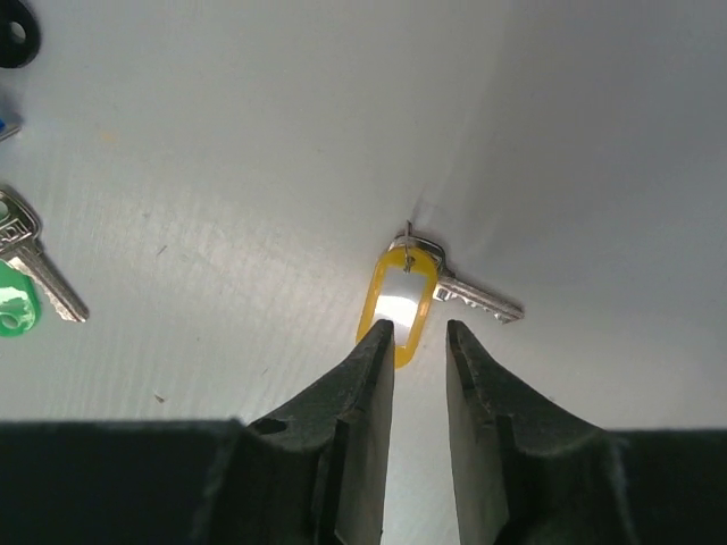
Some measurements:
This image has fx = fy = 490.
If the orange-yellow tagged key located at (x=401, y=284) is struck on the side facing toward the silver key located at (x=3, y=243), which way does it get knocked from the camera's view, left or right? right
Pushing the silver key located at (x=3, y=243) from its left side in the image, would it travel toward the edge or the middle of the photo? the middle
